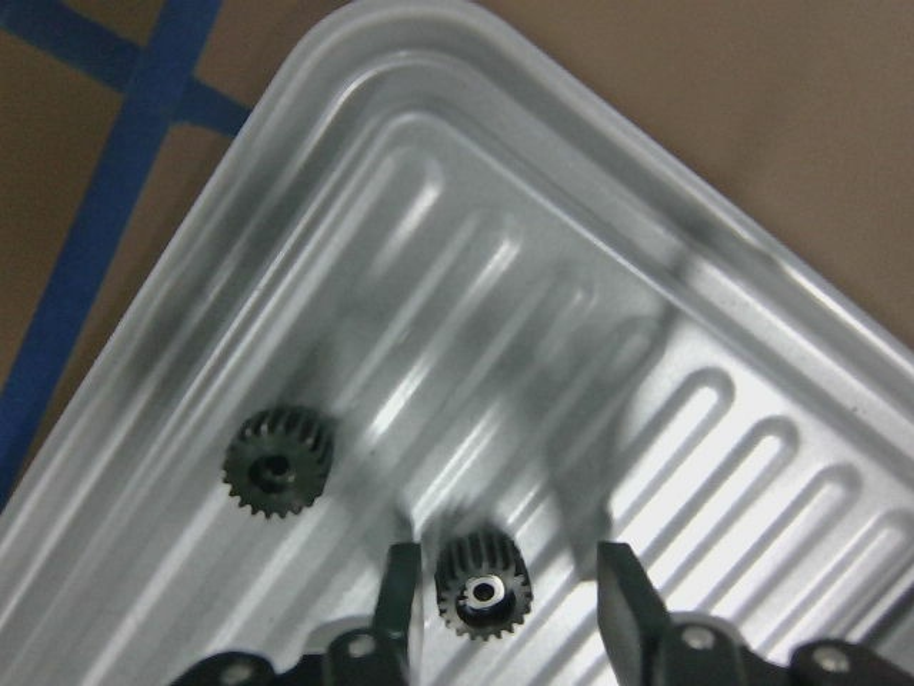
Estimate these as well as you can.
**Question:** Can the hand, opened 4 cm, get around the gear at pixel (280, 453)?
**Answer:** yes

